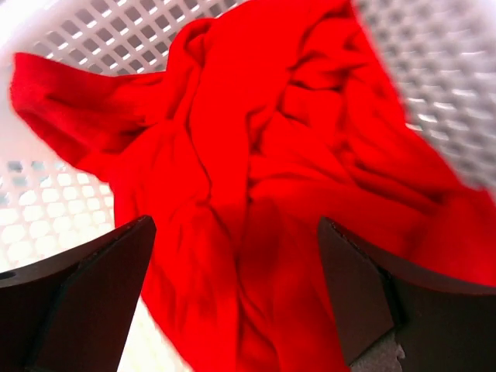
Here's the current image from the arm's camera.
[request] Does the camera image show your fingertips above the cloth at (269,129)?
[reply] No.
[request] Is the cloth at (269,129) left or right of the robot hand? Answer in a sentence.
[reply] To bring the tool in line with the cloth at (269,129), nudge it right.
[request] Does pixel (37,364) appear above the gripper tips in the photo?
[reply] No.
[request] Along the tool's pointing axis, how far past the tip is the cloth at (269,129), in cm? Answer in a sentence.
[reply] The cloth at (269,129) lies ahead of the gripper tips, along the gripper axis, by 6.8 cm.
